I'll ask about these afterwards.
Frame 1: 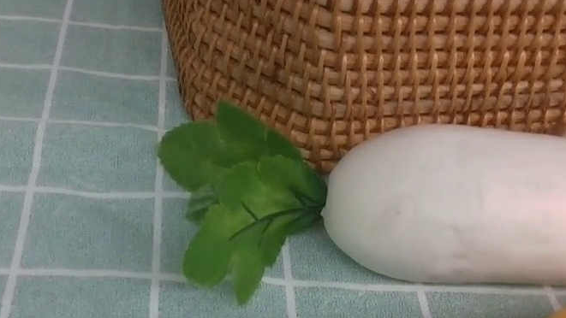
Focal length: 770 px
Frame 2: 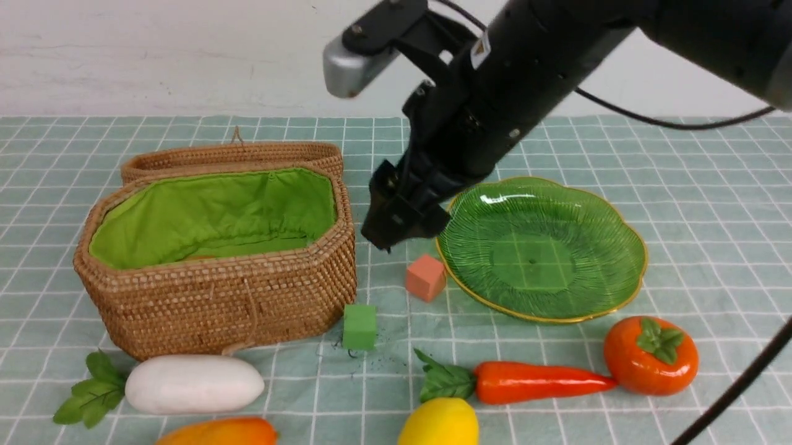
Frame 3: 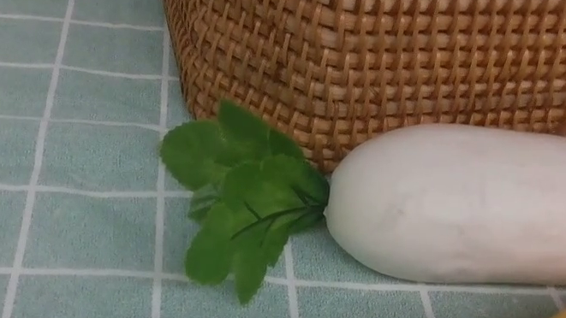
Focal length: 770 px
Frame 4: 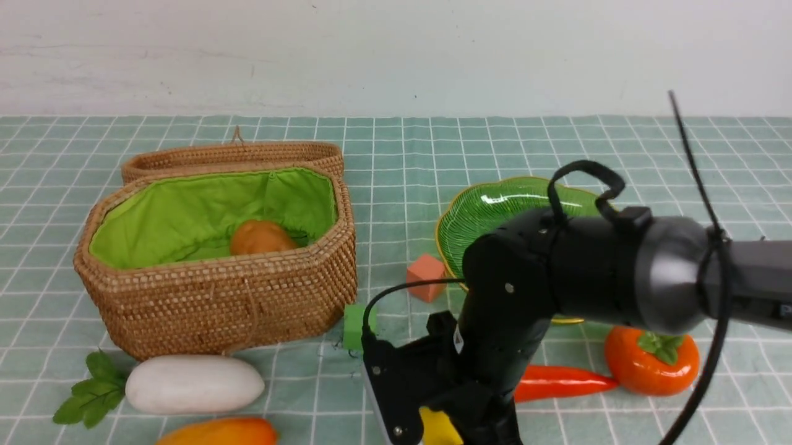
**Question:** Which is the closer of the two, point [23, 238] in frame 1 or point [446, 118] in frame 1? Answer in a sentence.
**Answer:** Point [23, 238] in frame 1 is nearer.

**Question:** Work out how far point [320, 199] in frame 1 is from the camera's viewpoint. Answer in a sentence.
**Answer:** I'd say 27.5 cm.

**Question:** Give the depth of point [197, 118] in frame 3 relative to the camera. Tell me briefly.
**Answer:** Roughly 32.6 cm.

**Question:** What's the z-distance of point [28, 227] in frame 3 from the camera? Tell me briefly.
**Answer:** 26.5 cm from the camera.

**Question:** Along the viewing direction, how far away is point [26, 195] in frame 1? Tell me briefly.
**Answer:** Somewhere near 27.8 cm.

